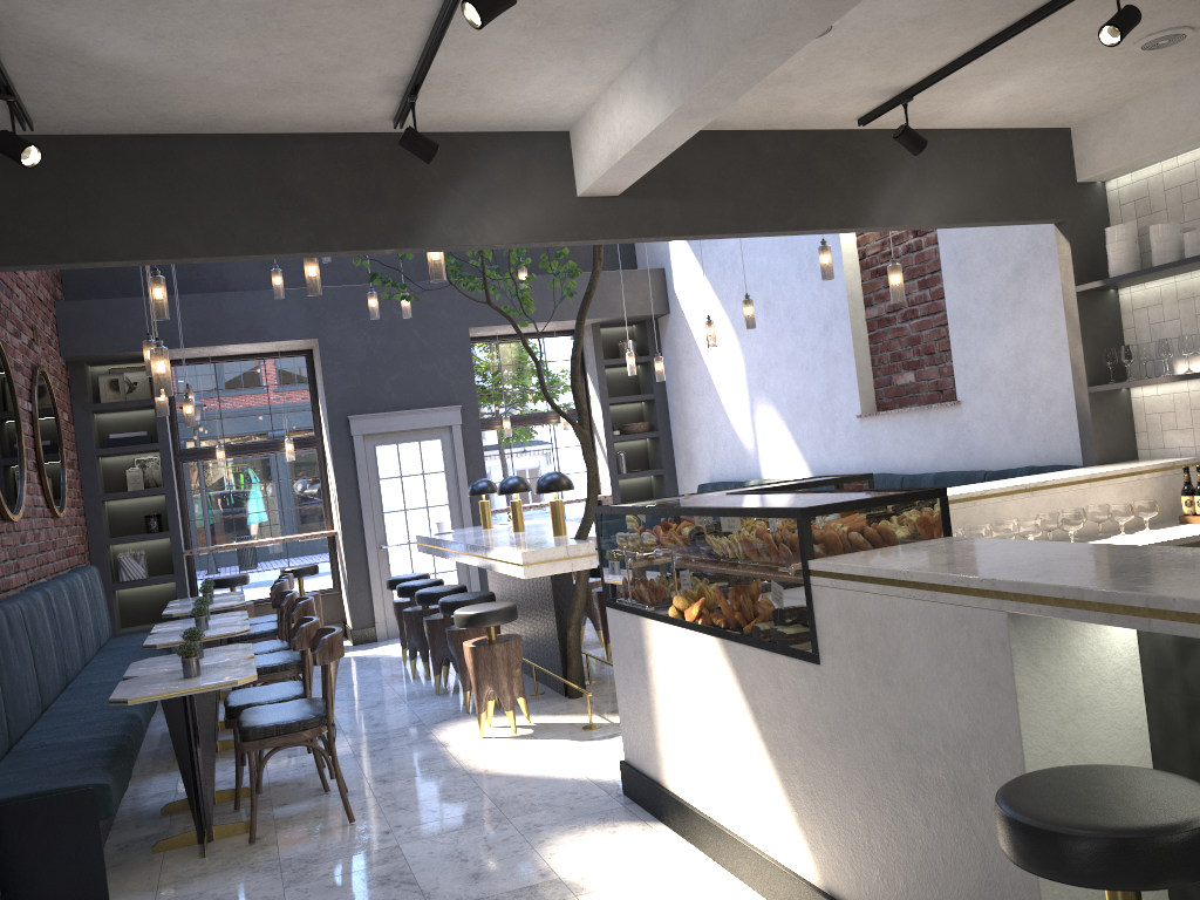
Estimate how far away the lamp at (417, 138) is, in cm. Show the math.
Edges: (409, 104), (436, 153)
Actual size ≈ 21.2 cm
Apparent size = sqrt((436 - 409)^2 + (153 - 104)^2) = 56 px
Focal length ≈ 1040 px
Depth = focal length * actual size / apparent size = 1040 * 21.2 / 56 = 393.7 cm
